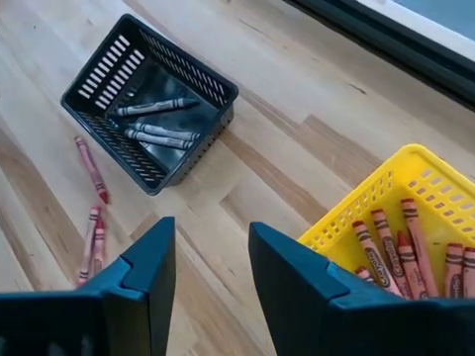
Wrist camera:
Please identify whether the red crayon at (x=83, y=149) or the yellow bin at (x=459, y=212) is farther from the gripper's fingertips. The red crayon.
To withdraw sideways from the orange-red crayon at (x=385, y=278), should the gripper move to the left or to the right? Left.
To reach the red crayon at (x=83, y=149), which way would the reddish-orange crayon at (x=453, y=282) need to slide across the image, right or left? Left.
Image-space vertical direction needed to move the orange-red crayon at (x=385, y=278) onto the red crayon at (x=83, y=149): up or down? Up.
